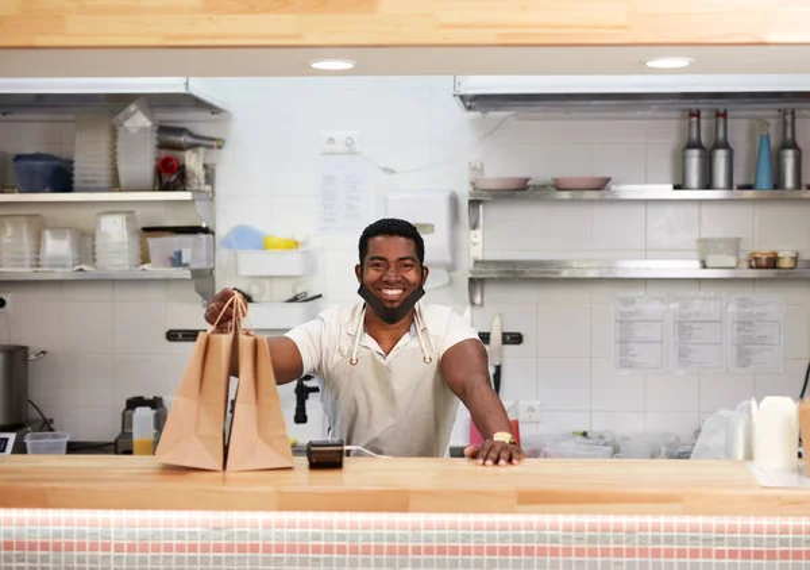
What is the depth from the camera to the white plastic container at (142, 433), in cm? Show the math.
Edges: (143, 406), (143, 455)
Actual size across the line of sight ≈ 20.8 cm
Size in the image = 455 − 406 = 49 px
Focal length ≈ 1160 px
Depth = focal length × actual size / size in the image = 1160 × 20.8 / 49 = 492.4 cm
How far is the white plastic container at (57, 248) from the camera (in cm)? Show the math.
Edges: (59, 228), (59, 269)
Actual size across the line of sight ≈ 17.9 cm
Size in the image = 269 − 228 = 41 px
Depth = focal length × actual size / size in the image = 1160 × 17.9 / 41 = 506.4 cm
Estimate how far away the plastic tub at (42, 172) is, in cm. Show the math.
Edges: (14, 171), (73, 171)
Actual size across the line of sight ≈ 25.6 cm
Size in the image = 73 − 14 = 59 px
Depth = focal length × actual size / size in the image = 1160 × 25.6 / 59 = 503.3 cm
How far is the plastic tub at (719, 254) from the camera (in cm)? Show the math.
Edges: (697, 252), (740, 252)
Actual size across the line of sight ≈ 17.9 cm
Size in the image = 740 − 697 = 43 px
Depth = focal length × actual size / size in the image = 1160 × 17.9 / 43 = 482.9 cm
